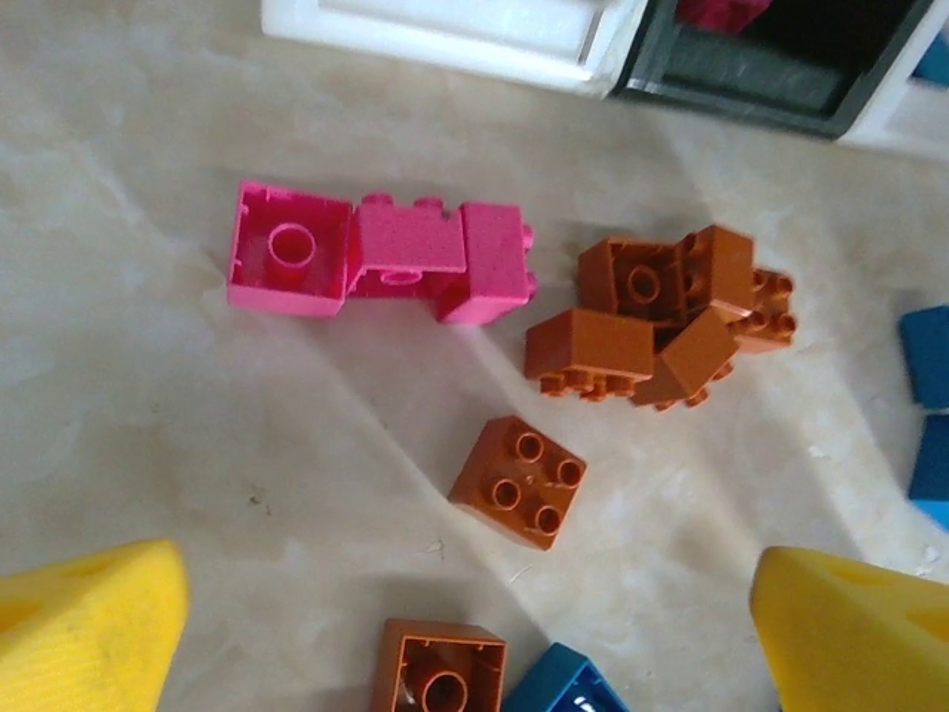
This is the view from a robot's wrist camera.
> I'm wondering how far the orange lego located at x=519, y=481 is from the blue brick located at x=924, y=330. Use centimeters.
The orange lego located at x=519, y=481 lies at a distance from the blue brick located at x=924, y=330 of about 23.2 cm.
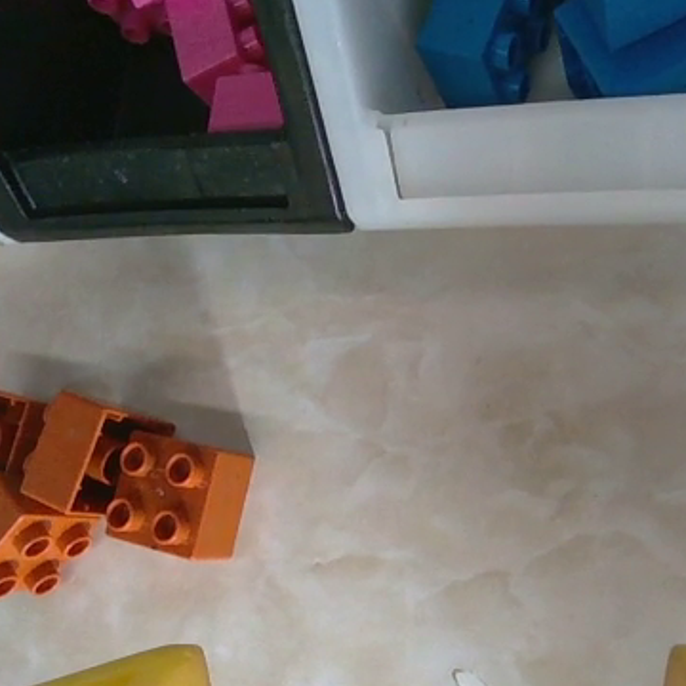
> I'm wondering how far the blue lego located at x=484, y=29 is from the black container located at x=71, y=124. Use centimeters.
The blue lego located at x=484, y=29 lies at a distance from the black container located at x=71, y=124 of about 14.4 cm.
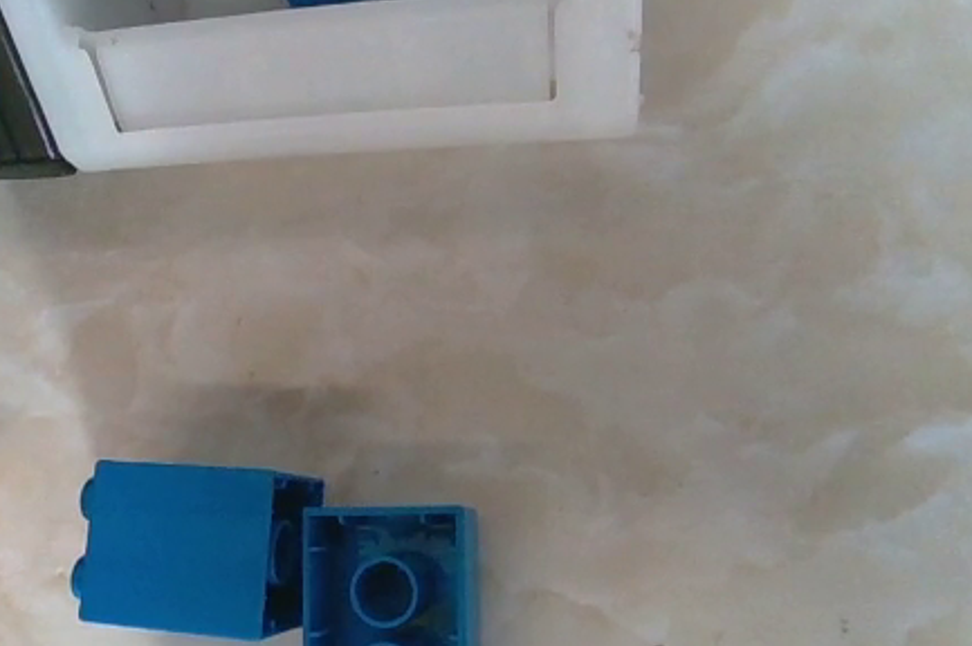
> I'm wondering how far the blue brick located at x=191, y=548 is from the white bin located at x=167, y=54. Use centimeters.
The blue brick located at x=191, y=548 lies at a distance from the white bin located at x=167, y=54 of about 9.7 cm.
